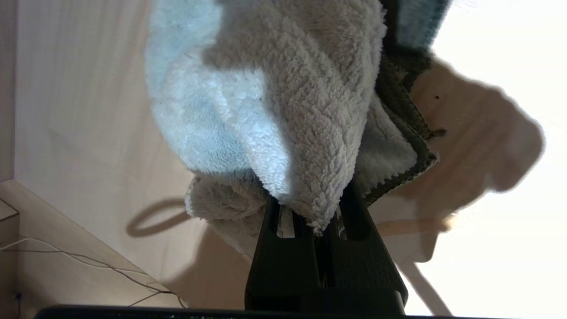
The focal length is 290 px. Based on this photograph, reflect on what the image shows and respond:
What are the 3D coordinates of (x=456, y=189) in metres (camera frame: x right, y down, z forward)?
(0.075, 0.011, 0.124)

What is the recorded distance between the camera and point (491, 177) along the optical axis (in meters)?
0.119

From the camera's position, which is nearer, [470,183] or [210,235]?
[470,183]

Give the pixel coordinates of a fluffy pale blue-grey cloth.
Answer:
[284, 106]

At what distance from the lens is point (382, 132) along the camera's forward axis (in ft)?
0.376

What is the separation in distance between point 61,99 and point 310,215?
0.598 feet

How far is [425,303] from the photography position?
0.146 m

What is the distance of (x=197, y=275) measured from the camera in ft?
0.630

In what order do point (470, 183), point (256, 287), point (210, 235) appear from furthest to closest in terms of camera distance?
1. point (210, 235)
2. point (470, 183)
3. point (256, 287)

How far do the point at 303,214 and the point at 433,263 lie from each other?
86mm

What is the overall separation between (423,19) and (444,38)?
0.011 metres

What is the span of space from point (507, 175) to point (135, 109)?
0.184 metres

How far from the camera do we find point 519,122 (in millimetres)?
110

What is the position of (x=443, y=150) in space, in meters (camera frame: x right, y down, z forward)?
(0.067, -0.005, 0.121)

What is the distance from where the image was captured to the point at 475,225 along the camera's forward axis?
0.415 feet

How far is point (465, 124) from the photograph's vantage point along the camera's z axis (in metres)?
0.115

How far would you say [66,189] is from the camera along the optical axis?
210 mm

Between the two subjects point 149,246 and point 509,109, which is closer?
point 509,109
